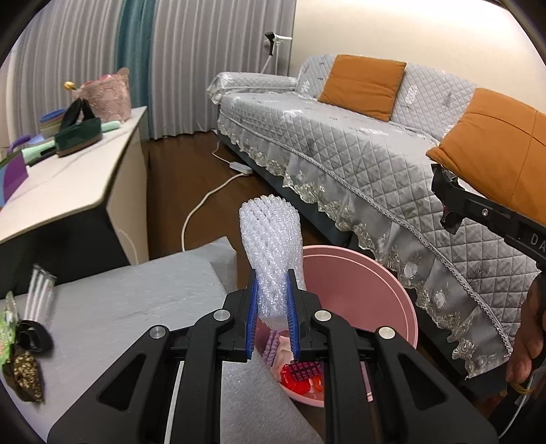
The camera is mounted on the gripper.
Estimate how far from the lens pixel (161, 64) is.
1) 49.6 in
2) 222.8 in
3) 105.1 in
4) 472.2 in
1

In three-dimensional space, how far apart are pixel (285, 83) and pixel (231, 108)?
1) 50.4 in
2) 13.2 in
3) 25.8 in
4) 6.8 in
3

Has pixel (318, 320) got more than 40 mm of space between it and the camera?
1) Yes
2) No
1

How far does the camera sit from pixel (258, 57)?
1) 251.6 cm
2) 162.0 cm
2

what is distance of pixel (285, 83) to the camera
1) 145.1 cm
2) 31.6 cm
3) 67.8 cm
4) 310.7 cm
1

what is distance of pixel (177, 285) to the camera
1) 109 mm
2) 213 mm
2

